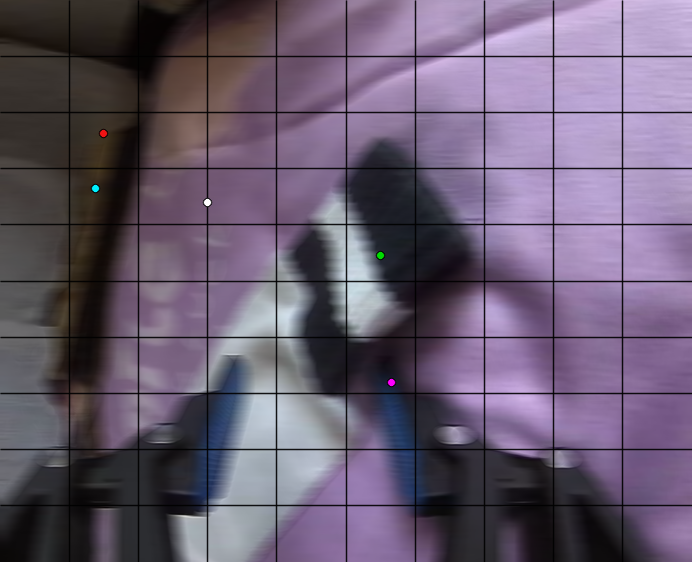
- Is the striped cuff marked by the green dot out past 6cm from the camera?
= Yes
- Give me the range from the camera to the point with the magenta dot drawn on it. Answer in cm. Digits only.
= 9.8
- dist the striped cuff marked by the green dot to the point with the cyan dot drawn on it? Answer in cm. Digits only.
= 56.6
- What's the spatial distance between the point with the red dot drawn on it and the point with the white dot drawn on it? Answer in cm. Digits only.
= 41.1
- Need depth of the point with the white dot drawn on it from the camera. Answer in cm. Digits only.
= 23.0
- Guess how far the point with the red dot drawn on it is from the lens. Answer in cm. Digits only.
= 45.6
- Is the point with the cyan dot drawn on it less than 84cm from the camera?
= Yes
